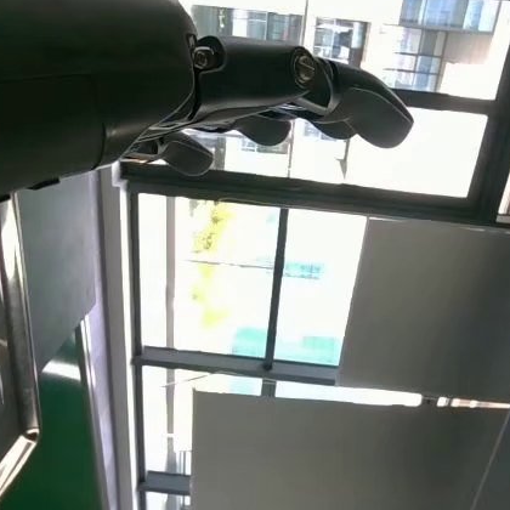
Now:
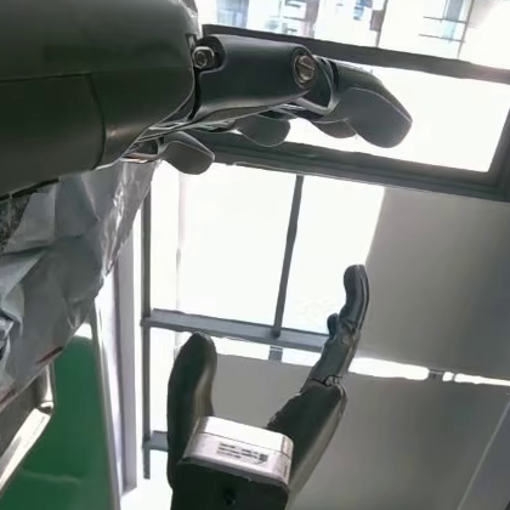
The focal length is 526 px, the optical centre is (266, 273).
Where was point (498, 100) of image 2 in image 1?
[472, 128]
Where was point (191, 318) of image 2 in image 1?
[182, 355]
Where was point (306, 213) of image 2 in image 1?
[292, 246]
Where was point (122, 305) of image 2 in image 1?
[112, 342]
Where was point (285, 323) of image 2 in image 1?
[278, 355]
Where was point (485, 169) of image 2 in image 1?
[464, 195]
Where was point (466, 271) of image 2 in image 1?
[453, 295]
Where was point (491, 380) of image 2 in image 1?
[485, 403]
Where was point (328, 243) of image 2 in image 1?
[315, 276]
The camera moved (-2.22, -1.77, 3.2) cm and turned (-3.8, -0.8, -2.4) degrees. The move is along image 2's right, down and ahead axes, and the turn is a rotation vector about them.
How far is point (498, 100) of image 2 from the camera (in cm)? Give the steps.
Same point in image 1: (472, 128)
Lens distortion: small
Without the rotation = (472, 128) rotated by (3.8, 0.8, 2.4) degrees = (492, 98)
Parallax in x = 492 - 498 = -6 px, too small to triangulate
Depth ≈ 275.3 cm
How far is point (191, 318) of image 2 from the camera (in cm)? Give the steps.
Same point in image 1: (182, 355)
Lens distortion: small
Without the rotation = (182, 355) rotated by (3.8, 0.8, 2.4) degrees = (188, 316)
Parallax in x = 188 - 191 = -3 px, too small to triangulate
Depth ≈ 365.6 cm
